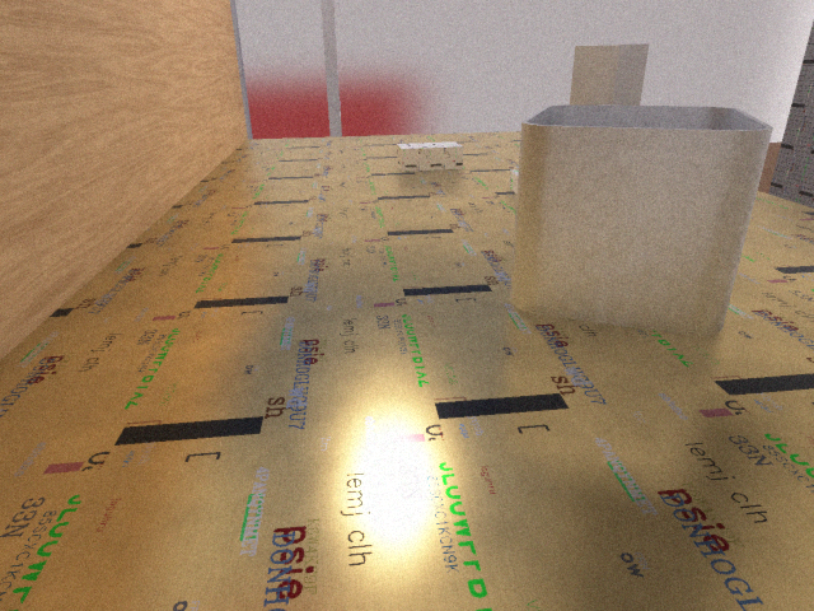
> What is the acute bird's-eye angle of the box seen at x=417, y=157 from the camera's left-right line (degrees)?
9
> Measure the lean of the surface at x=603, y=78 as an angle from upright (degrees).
0
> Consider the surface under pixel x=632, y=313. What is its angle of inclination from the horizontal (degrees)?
90
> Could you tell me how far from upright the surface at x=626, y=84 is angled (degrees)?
0
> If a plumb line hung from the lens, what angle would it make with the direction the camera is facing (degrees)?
66
